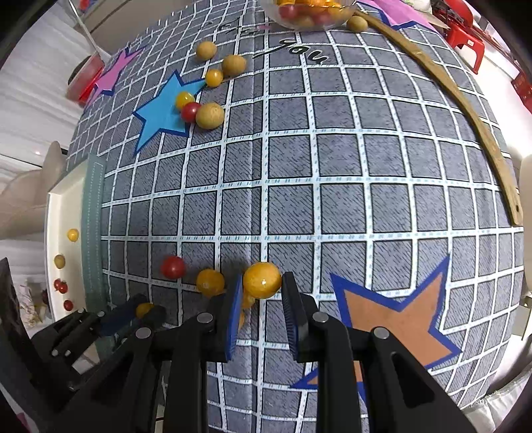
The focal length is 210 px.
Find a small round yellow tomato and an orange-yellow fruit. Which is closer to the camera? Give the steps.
Small round yellow tomato: at (209, 281), depth: about 14.2 cm
Orange-yellow fruit: at (261, 281), depth: about 10.7 cm
Compare the depths: 10.7 < 14.2
Closer to the camera: orange-yellow fruit
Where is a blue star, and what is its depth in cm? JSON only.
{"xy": [159, 115], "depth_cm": 20.1}
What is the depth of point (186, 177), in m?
0.178
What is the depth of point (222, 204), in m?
0.165
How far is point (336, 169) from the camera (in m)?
0.144
